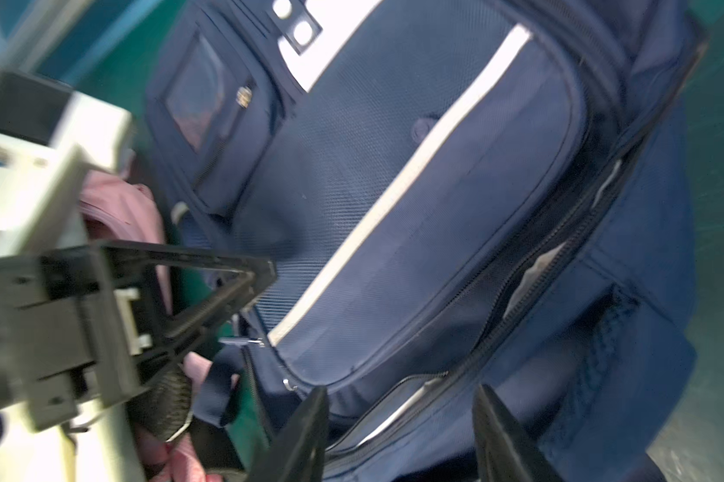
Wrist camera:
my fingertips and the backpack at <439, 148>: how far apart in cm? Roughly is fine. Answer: 12 cm.
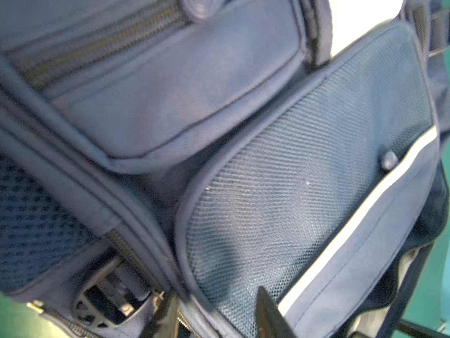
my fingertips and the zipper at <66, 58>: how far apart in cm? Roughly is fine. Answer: 10 cm.
